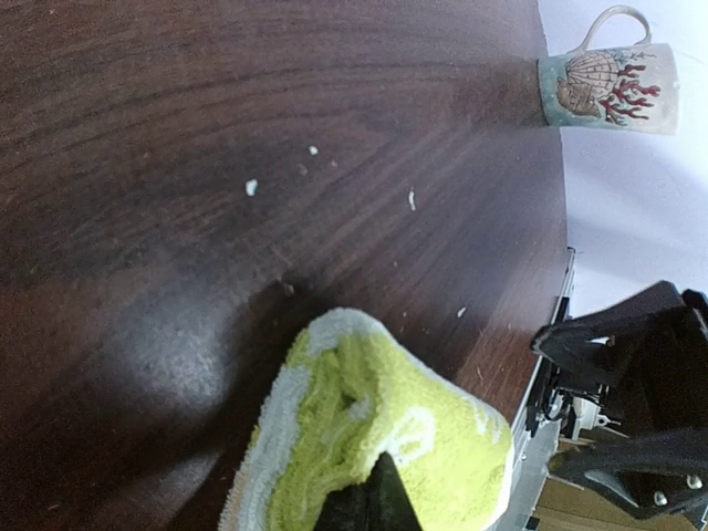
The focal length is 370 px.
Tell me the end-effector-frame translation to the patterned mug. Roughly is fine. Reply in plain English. 0.22 meters to the right, 0.14 meters up and 0.24 meters forward, gripper frame.
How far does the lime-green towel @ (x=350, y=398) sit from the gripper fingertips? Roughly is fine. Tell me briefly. Roughly 0.03 meters.
